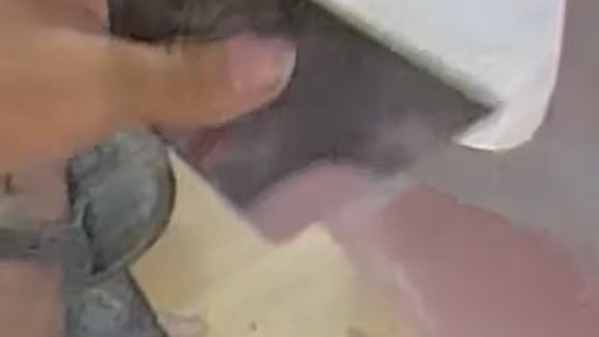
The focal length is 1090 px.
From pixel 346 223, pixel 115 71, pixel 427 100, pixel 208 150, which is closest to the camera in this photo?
pixel 115 71

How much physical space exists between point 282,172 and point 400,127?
4.8 cm

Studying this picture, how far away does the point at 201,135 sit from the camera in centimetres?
34.4

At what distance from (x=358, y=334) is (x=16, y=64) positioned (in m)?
0.312

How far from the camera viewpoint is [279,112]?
0.327m

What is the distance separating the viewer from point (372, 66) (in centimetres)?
30.0

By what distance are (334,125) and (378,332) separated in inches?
9.34

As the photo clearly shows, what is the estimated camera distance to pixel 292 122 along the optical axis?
0.328 metres

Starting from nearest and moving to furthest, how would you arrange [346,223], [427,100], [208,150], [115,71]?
[115,71] → [427,100] → [208,150] → [346,223]

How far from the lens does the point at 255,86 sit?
296mm

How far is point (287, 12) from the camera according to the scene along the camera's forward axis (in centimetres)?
29.2

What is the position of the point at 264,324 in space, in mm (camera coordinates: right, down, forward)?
(-18, 78, 544)

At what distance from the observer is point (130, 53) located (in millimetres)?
282

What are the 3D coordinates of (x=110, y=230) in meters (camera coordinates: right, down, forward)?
(-0.095, 0.031, 0.545)

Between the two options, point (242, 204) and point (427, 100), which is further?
point (242, 204)

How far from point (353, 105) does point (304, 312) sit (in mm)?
246

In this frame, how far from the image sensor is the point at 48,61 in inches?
10.55

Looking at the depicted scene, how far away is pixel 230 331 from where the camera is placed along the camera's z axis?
1.792ft

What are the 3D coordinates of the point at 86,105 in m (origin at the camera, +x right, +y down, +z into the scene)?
(-0.054, -0.016, 0.272)

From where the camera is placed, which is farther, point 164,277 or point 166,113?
point 164,277

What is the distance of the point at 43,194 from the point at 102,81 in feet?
0.945

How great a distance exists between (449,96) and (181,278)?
279mm

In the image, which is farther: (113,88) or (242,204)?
(242,204)
